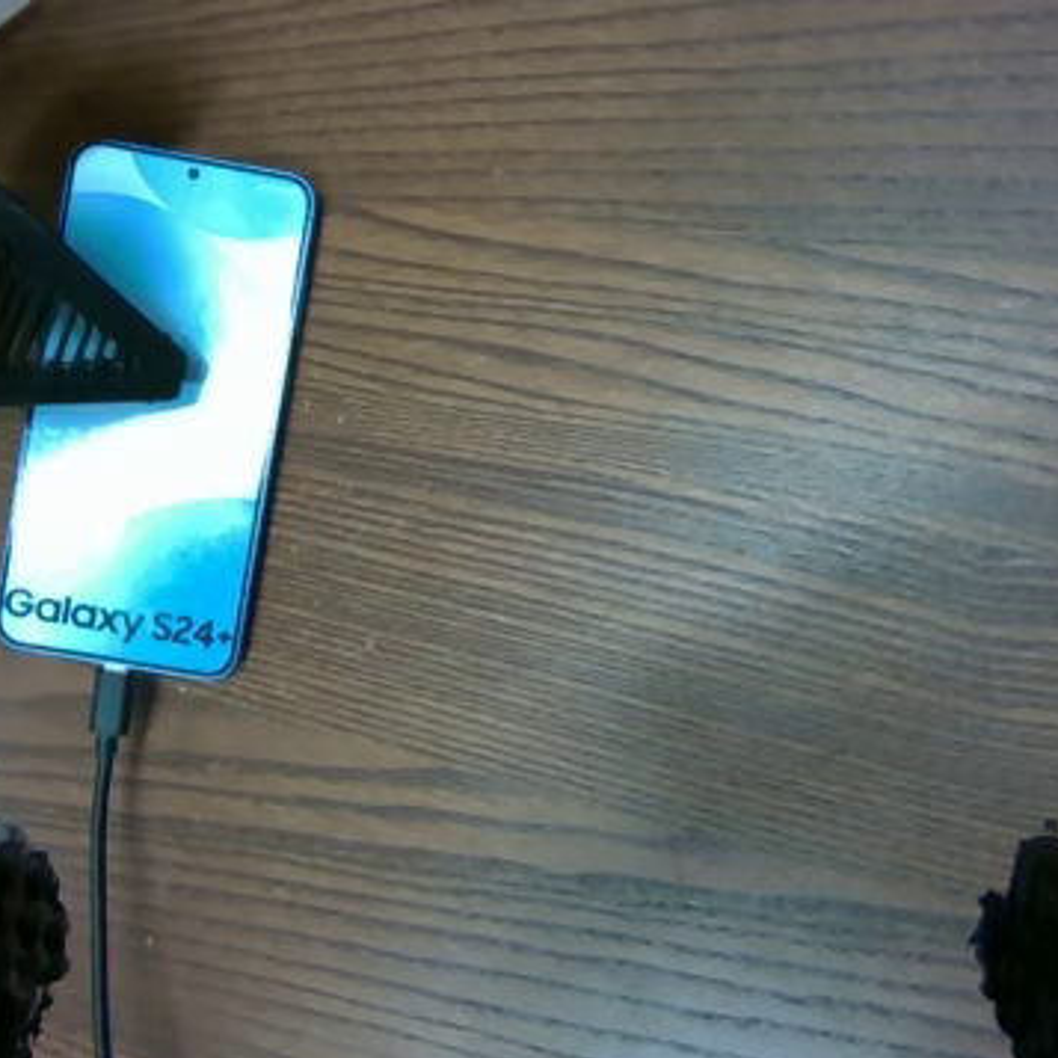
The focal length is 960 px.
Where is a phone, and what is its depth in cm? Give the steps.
Location: (140, 505)
Edges: (114, 662), (200, 157)
Size in the image = √((200 - 114)² + (662 - 157)²) = 512 px
Real size ≈ 15.7 cm
Depth = focal length × real size / size in the image = 960 × 15.7 / 512 = 29.4 cm
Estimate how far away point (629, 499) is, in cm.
27.2
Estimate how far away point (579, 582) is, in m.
0.28
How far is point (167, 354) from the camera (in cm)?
27.6
